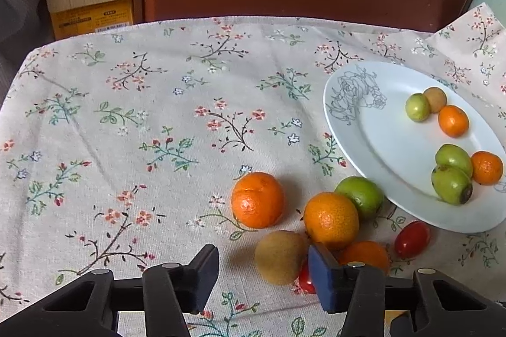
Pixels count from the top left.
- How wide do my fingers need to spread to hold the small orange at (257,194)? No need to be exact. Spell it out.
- Three centimetres.
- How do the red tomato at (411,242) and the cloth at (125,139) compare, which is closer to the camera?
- The red tomato.
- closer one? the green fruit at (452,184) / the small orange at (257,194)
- The small orange.
